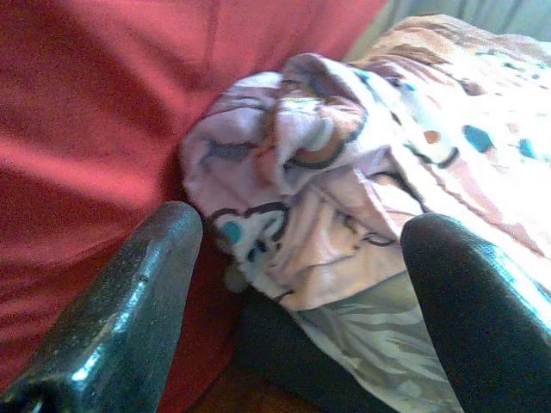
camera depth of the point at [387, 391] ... 19 inches
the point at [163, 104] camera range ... 11 inches
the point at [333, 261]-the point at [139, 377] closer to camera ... the point at [139, 377]
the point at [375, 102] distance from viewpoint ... 18 inches
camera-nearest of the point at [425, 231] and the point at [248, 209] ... the point at [425, 231]
